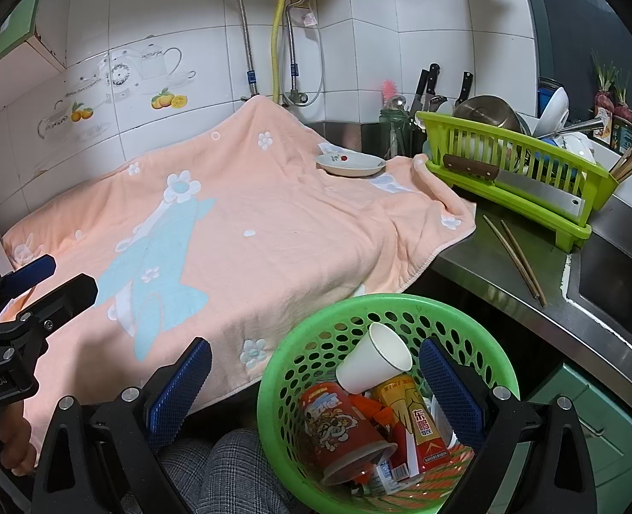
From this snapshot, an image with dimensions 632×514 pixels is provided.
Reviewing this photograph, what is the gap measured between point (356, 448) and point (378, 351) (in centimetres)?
11.5

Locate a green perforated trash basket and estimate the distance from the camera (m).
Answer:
(398,305), 0.319 m

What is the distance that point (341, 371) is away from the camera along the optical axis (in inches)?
12.64

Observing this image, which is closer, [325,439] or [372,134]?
[325,439]

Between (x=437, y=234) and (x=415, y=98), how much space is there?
64.7cm

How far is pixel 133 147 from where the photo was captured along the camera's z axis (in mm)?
511

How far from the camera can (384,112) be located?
2.208ft

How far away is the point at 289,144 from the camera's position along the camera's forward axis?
64.5 centimetres

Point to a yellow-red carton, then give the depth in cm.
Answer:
(416, 424), 24.6 cm

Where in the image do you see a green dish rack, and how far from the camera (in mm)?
(514, 164), 354 mm

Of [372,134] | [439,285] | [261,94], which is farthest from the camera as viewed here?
[372,134]

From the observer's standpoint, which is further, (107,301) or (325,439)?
(107,301)

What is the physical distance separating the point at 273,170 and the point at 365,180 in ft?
0.743

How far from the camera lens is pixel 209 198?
57.3 centimetres

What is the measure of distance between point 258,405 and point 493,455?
0.218 m

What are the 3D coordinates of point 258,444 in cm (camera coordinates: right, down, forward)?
(-7.1, 23.0, 25.7)

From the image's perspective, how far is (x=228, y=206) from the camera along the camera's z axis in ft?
1.688

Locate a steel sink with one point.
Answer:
[612, 283]

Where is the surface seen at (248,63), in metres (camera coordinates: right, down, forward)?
(-0.189, -0.552, 0.578)

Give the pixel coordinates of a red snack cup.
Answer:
[341, 428]

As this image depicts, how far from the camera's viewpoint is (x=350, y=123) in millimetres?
747

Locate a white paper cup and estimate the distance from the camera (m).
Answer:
(373, 361), 0.286 m

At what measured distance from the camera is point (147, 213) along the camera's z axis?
1.769 feet
